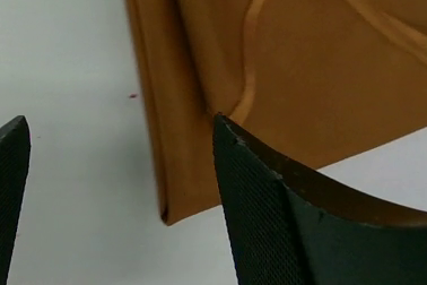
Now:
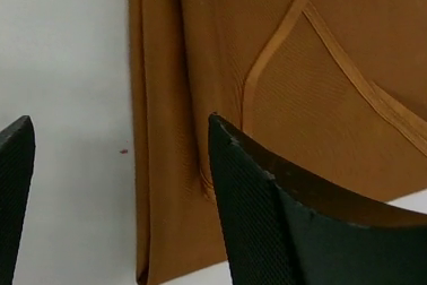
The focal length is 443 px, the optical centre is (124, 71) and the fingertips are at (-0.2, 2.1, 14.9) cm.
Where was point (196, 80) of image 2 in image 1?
[191, 21]
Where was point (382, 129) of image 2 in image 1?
[399, 58]
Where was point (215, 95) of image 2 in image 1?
[211, 37]
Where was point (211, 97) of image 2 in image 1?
[208, 38]
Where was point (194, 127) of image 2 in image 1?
[195, 67]
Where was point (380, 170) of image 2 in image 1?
[400, 101]
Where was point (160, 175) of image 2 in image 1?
[168, 115]
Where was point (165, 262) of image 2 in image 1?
[184, 198]
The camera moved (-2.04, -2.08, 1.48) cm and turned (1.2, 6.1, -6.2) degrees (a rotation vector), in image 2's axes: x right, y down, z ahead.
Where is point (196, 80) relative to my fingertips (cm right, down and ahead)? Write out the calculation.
Same point in image 1: (191, 21)
Lens distortion: small
With the camera's turn undone = (191, 21) rotated by (-1.2, -6.1, 6.2) degrees = (148, 36)
Parallax in x = 148 - 196 = -48 px
Pixels from centre = 148 - 124 = 24 px
Depth = (focal length · move right - pixels from centre · move ahead) / parallax = (443 · (-2.04) - 24 · 1.48) / (-48) = (-903.72 - 35.52) / (-48) = -939.24 / (-48) = 19.6 cm
Right of the camera = (x - centre x) · depth / focal length = (196 - 124) · 19.6 / 443 = 3.2 cm
Down from the camera = (y - centre y) · depth / focal length = (80 - 71) · 19.6 / 443 = 0.4 cm
From the fingertips = (right, down, depth) - fingertips = (3.2, 0.4, 19.6) - (-0.2, 2.1, 14.9) = (3.4, -1.7, 4.7) cm
Between the fingers? no
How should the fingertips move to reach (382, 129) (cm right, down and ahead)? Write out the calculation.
Same point in image 1: (399, 58)
Lens distortion: small
With the camera's turn undone = (399, 58) rotated by (-1.2, -6.1, 6.2) degrees = (337, 93)
Parallax in x = 337 - 382 = -45 px
Pixels from centre = 337 - 124 = 213 px
Depth = (focal length · move right - pixels from centre · move ahead) / parallax = (443 · (-2.04) - 213 · 1.48) / (-45) = (-903.72 - 315.24) / (-45) = -1218.96 / (-45) = 27.1 cm
Right of the camera ≈ 16.0 cm
Down from the camera ≈ 3.6 cm
From the fingertips = (right, down, depth) - fingertips = (16.0, 3.6, 27.1) - (-0.2, 2.1, 14.9) = (16.2, 1.5, 12.2) cm
Between the fingers? no
